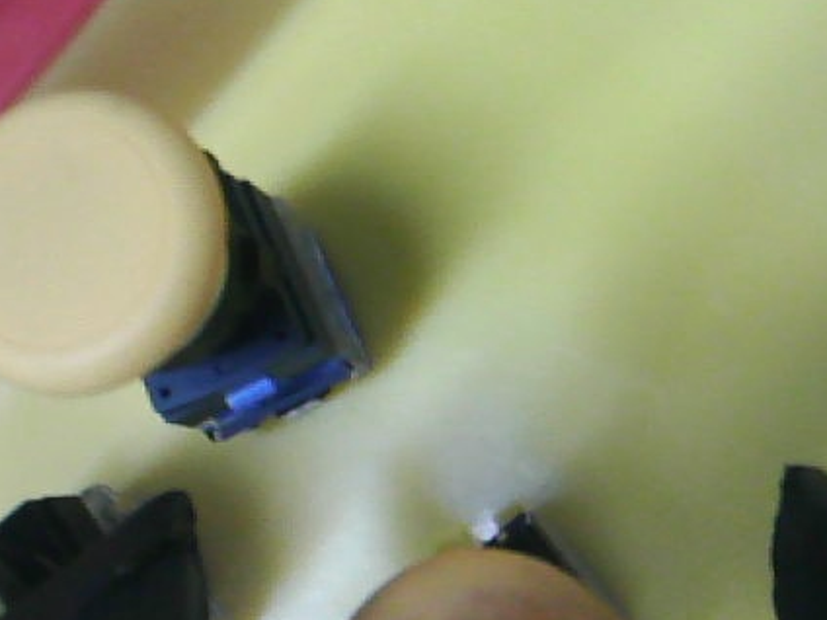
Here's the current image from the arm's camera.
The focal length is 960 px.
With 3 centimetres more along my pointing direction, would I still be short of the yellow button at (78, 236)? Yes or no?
no
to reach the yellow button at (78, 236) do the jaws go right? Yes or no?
no
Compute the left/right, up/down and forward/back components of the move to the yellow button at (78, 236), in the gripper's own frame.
left: 5.2 centimetres, up: 3.5 centimetres, forward: 1.6 centimetres
